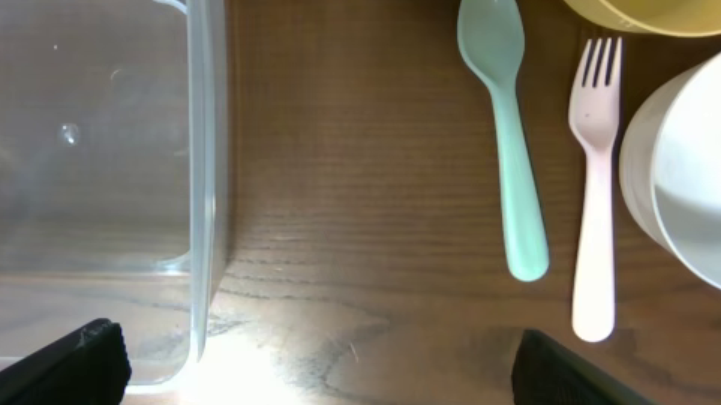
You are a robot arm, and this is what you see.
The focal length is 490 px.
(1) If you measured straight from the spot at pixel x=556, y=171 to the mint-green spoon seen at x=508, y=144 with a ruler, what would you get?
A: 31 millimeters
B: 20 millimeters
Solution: A: 31 millimeters
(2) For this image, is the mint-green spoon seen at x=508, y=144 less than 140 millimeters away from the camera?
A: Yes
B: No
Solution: B: No
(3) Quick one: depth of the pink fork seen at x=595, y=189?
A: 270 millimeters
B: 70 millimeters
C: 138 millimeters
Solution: A: 270 millimeters
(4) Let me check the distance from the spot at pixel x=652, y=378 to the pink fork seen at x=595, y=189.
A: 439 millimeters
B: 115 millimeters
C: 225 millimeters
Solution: B: 115 millimeters
